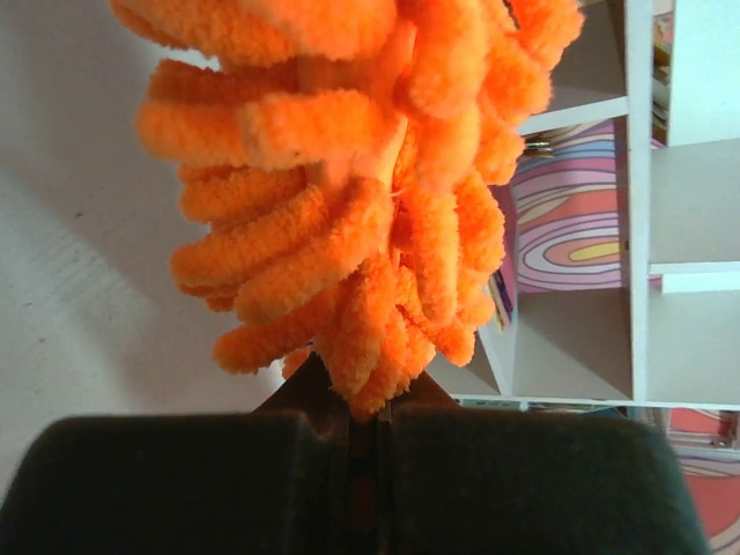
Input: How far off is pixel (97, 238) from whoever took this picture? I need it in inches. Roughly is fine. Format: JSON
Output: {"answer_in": 9}
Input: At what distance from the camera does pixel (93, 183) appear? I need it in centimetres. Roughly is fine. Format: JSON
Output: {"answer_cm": 22}
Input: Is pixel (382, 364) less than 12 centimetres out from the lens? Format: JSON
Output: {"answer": true}
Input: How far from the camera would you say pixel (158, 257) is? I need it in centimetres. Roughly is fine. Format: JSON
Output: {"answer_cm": 25}
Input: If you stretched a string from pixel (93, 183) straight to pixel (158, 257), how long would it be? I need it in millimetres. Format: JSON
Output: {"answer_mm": 50}
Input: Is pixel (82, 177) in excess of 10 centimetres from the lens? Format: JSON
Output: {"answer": true}
